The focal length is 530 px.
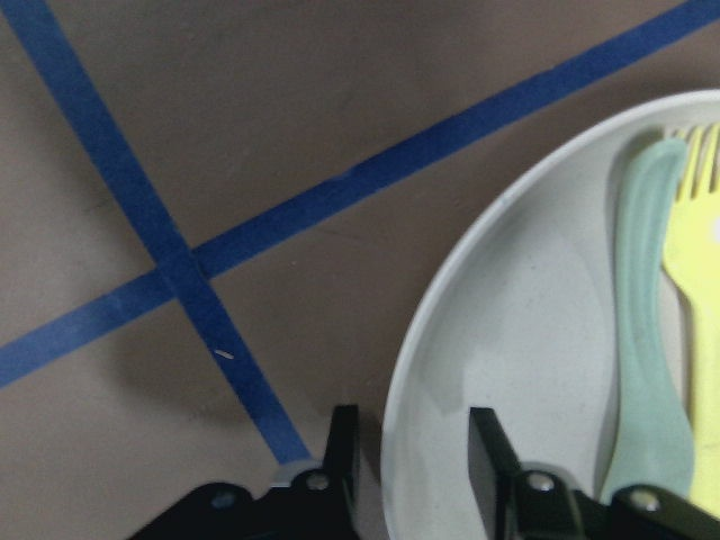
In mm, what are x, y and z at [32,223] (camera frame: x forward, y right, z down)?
(148, -95, -13)

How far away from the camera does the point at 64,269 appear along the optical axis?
153 mm

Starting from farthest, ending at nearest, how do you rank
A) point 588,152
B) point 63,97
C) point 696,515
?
point 588,152 > point 63,97 > point 696,515

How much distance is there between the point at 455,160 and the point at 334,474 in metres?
0.10

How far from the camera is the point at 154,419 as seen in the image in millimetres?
171

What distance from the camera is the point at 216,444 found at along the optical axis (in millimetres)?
178

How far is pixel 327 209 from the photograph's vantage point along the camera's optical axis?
0.547 ft

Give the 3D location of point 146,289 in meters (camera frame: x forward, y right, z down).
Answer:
(0.160, -0.068, 0.006)

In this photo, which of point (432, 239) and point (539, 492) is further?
point (432, 239)

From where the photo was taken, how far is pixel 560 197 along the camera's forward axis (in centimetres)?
17.3

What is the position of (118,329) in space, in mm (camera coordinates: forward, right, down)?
(161, -77, 18)

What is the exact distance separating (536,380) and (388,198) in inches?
3.42

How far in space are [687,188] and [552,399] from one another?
0.285 ft

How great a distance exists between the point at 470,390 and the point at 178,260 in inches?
4.26

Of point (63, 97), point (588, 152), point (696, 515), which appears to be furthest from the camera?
point (588, 152)

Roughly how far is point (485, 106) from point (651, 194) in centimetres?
6.2

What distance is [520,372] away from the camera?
0.624ft

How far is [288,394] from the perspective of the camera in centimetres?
18.0

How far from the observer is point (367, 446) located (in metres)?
0.19

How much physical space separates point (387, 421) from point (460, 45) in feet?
0.40

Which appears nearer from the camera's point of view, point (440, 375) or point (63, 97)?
point (63, 97)

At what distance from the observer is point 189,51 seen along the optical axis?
146 mm
